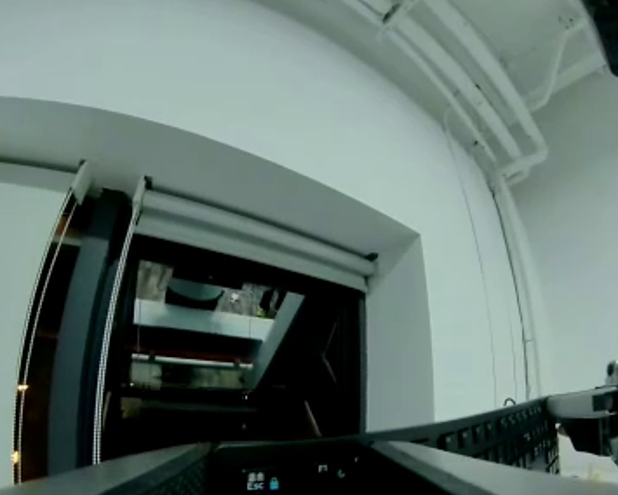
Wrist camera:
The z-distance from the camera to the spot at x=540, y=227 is 155 cm.
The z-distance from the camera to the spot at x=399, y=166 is 91 cm.
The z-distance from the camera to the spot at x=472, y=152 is 175 cm.
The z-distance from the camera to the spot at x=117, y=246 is 54 cm.
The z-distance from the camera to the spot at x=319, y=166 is 64 cm.
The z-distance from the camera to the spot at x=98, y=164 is 50 cm.
